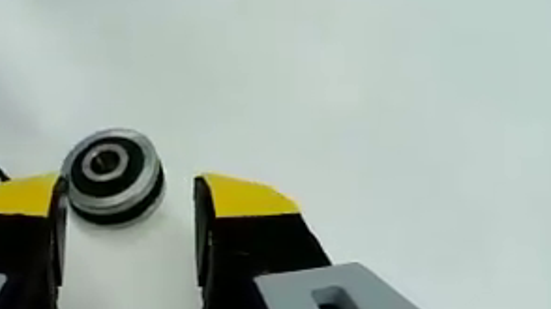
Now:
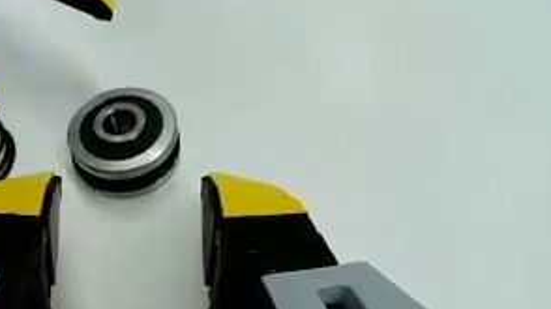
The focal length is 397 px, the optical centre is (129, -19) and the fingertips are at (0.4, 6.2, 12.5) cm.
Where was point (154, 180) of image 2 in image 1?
[141, 211]
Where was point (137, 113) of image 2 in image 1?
[120, 152]
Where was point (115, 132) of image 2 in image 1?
[102, 171]
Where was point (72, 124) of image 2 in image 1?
[63, 168]
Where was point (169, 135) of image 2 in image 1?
[151, 169]
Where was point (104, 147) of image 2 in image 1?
[93, 186]
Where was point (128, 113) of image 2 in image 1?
[112, 153]
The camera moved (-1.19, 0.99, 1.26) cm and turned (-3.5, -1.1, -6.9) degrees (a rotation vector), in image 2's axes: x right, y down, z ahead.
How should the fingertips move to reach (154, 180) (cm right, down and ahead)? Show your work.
In image 1: (141, 211)
Lens distortion: too large to triangulate
Depth ≈ 13.1 cm
Right of the camera ≈ 0.9 cm
Down from the camera ≈ 7.2 cm
Offset = (right, down, depth) - fingertips = (0.9, 7.2, 13.1) - (0.4, 6.2, 12.5) = (0.5, 1.0, 0.6) cm
Between the fingers? maybe
